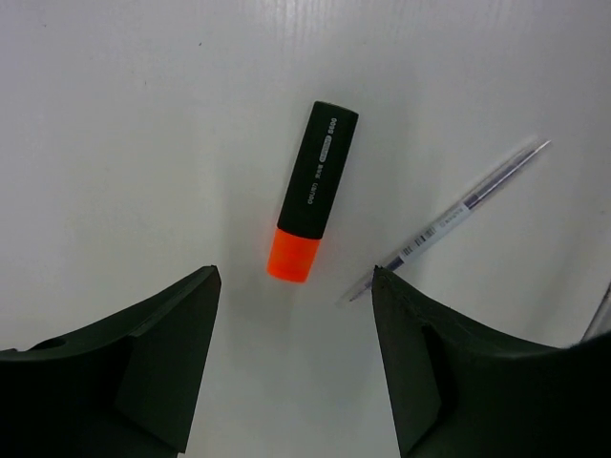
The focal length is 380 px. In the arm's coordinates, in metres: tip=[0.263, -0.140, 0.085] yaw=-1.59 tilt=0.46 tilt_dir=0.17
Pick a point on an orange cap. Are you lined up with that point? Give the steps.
Orange cap: pixel (291, 257)
Spot straight below the gripper: (307, 216)
Gap right in the image ≈ -0.009 m
Gap up in the image ≈ -0.026 m
Image right, in the arm's axes = (cos(yaw), sin(yaw)) = (cos(-1.59), sin(-1.59)) = (-0.019, -1.000)
Image up, in the arm's axes = (-sin(yaw), cos(yaw)) = (1.000, -0.019)
Move = gap right × image right + gap up × image up = -0.009 × (-0.019, -1.000) + (-0.026) × (1.000, -0.019) = (-0.026, 0.009) m
Target = tip + move = (0.263, -0.140) + (-0.026, 0.009) = (0.237, -0.131) m
Length of the move = √((-0.026)² + 0.009²) = 0.028 m
Lined up (within 0.02 m)? 0.028 ≥ 0.02, so no
